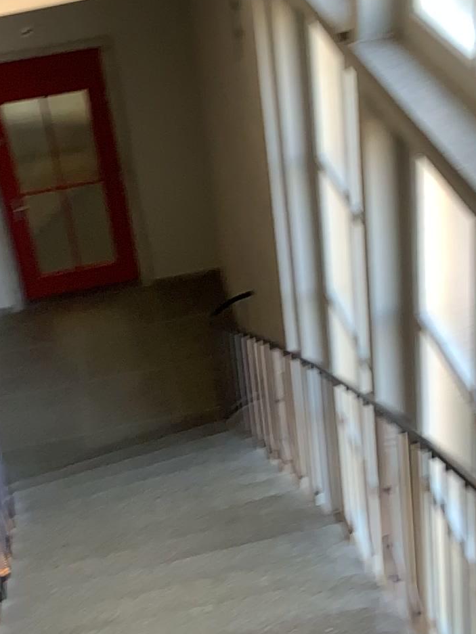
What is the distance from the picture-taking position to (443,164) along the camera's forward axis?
321 cm

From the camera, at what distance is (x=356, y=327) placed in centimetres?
479

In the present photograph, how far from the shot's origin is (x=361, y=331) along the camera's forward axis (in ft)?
15.5

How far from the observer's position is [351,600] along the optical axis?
4248mm

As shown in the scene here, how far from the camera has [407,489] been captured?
401 cm

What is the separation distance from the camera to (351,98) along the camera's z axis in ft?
14.1

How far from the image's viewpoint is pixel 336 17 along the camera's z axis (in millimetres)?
4392

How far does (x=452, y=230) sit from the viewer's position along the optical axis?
159 inches
